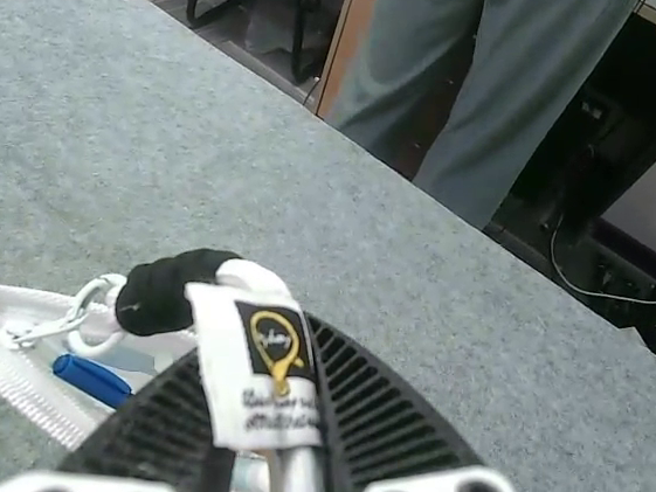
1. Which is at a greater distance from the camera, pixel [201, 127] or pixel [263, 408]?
Pixel [201, 127]
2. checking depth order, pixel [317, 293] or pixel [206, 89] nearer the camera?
Pixel [317, 293]
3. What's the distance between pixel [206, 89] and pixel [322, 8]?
155.0 cm
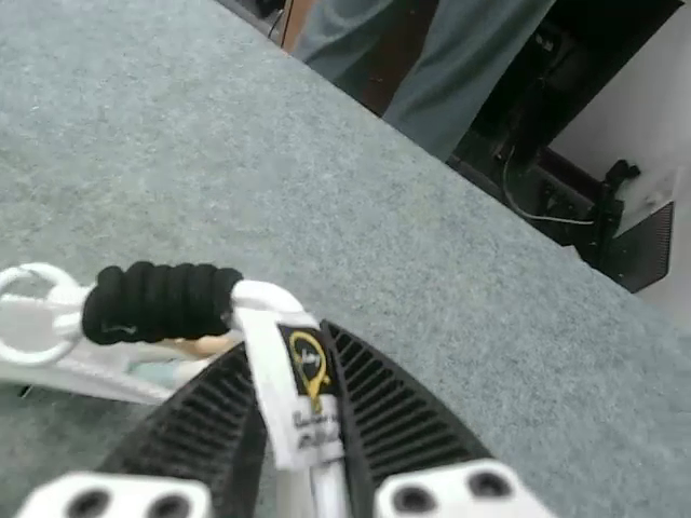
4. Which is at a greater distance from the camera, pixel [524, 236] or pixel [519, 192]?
Pixel [519, 192]
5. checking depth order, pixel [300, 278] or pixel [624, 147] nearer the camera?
Pixel [300, 278]
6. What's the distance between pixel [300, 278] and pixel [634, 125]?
147.9 cm
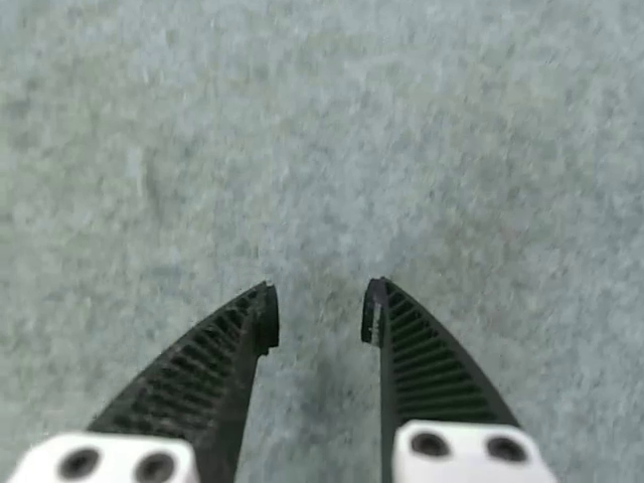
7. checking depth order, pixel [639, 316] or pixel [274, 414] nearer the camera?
Pixel [274, 414]
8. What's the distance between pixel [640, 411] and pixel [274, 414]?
13.3 cm
